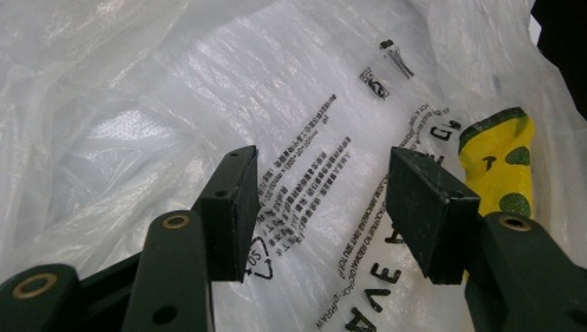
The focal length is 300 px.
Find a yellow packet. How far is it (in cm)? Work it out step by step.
Position in the image: (500, 162)
Opposite edges: (461, 163), (531, 162)
Apparent size = √((531 − 461)² + (163 − 162)²) = 70 px
Physical size ≈ 3.7 cm
Distance = focal length × physical size / apparent size = 300 × 3.7 / 70 = 15.9 cm
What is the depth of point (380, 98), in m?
0.18
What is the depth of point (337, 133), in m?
0.16
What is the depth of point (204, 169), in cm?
12.2
